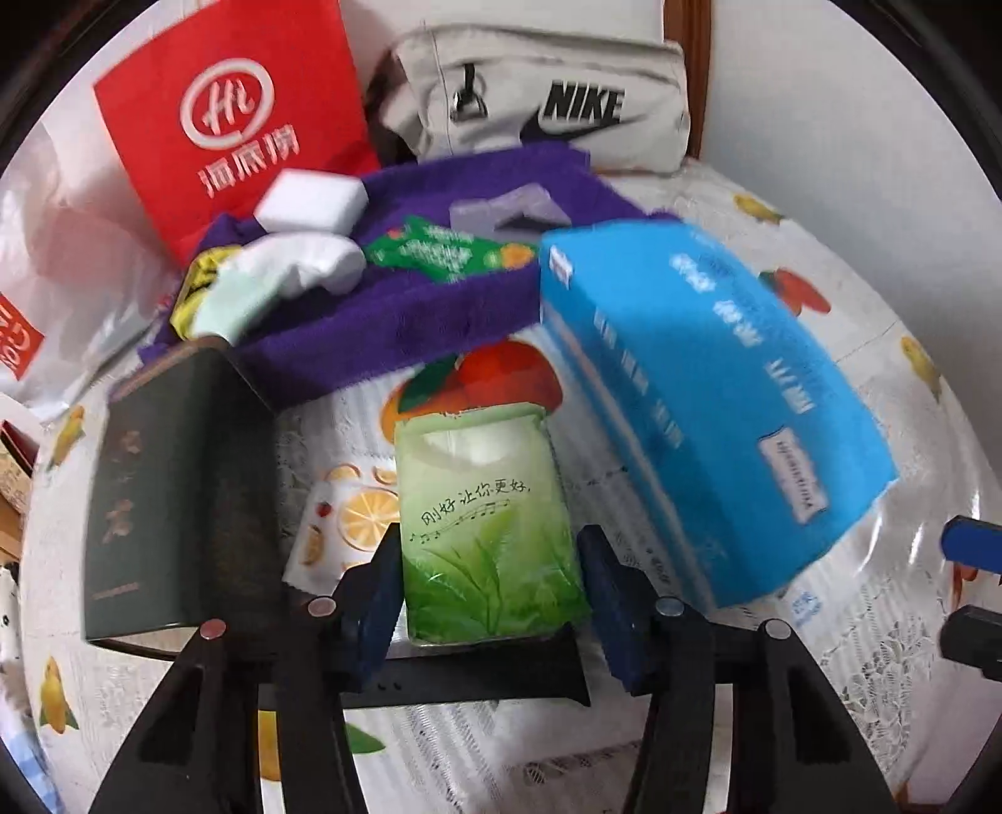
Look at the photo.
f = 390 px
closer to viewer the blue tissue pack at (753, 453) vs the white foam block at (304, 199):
blue tissue pack
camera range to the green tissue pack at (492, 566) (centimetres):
9.9
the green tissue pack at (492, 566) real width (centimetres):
4.8
